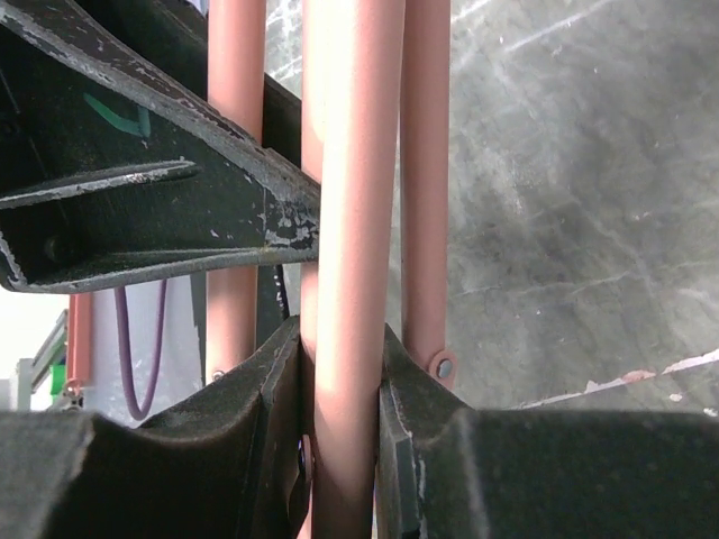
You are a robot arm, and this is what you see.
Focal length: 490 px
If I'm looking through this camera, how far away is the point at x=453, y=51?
0.232 metres or so.
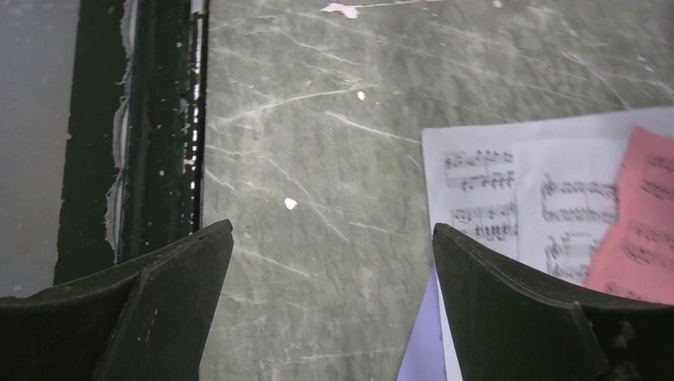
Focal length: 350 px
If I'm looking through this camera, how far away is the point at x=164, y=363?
0.095 metres or so.
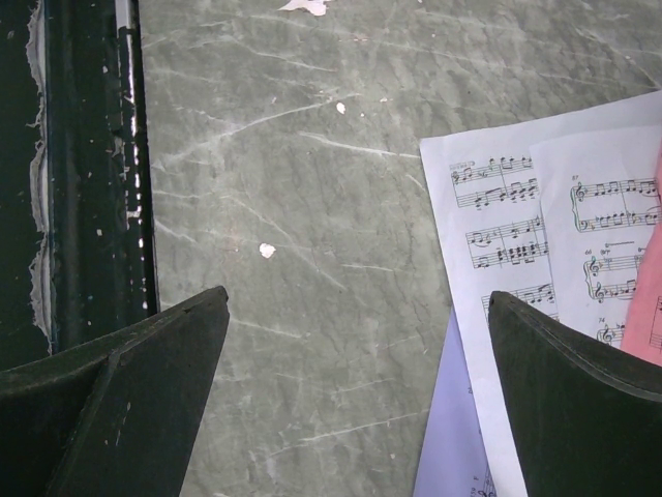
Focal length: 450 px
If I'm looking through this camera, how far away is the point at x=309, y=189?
0.293 metres or so.
